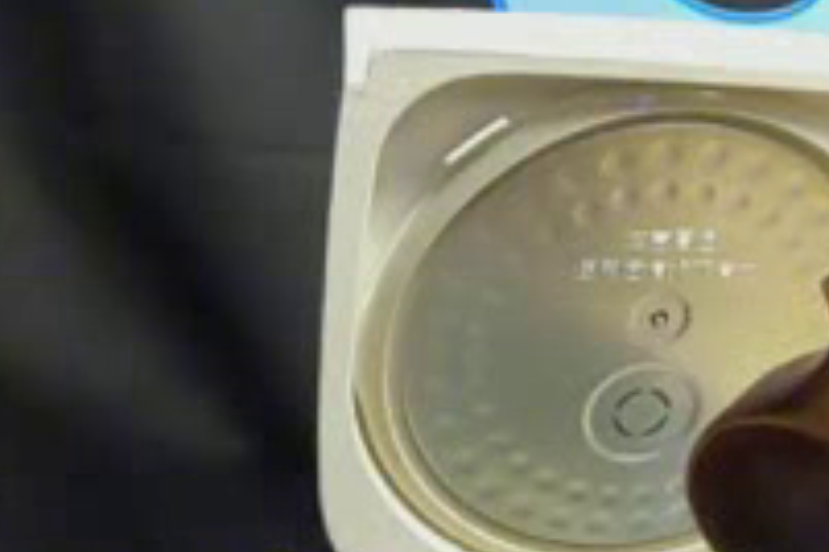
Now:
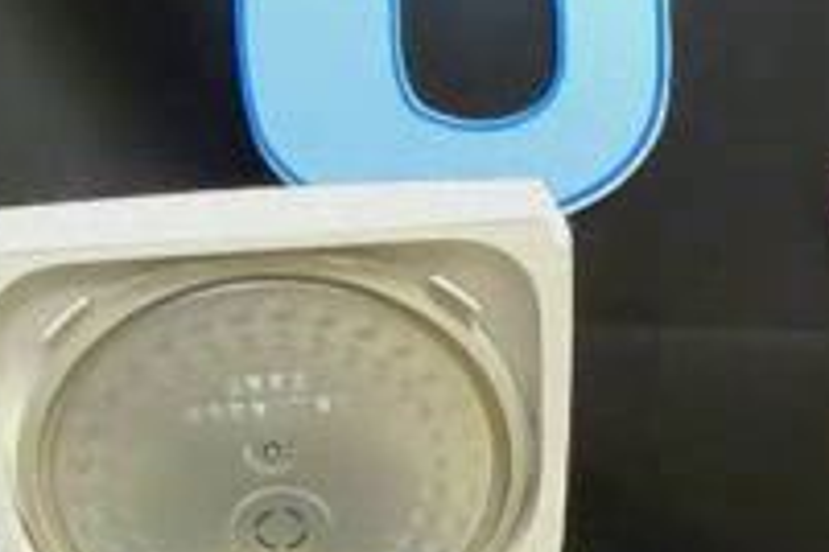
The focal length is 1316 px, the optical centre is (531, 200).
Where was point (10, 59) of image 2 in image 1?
out of view
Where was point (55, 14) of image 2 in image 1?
out of view
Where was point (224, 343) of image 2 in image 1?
[644, 189]
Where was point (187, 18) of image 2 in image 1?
out of view
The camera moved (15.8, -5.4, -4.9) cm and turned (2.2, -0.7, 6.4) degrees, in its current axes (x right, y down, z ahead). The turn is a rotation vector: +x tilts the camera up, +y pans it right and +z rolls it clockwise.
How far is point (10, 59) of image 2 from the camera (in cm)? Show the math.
In image 1: out of view, so can't triangulate
Estimated depth ≈ 87.4 cm
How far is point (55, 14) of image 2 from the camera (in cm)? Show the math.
In image 1: out of view, so can't triangulate
Estimated depth ≈ 87.6 cm
